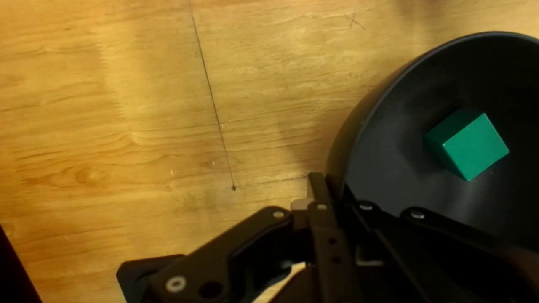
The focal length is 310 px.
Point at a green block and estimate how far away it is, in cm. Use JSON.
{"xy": [476, 147], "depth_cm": 19.2}
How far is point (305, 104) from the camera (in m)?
0.250
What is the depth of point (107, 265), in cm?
29.8
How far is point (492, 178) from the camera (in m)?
0.208
